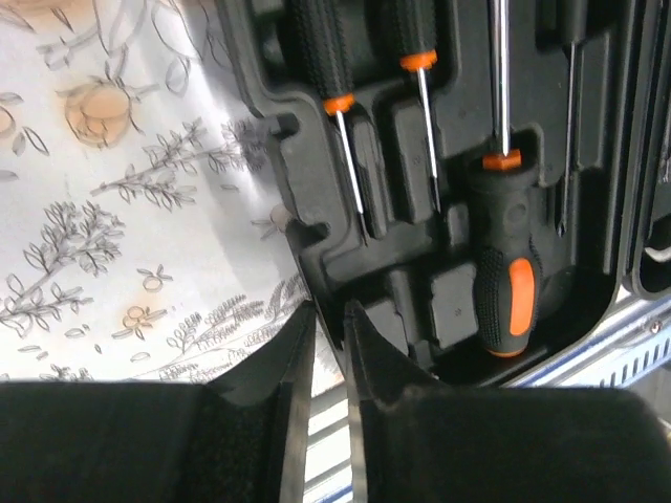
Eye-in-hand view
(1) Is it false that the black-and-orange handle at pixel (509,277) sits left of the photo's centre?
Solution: yes
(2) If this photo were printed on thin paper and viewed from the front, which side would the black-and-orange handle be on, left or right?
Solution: right
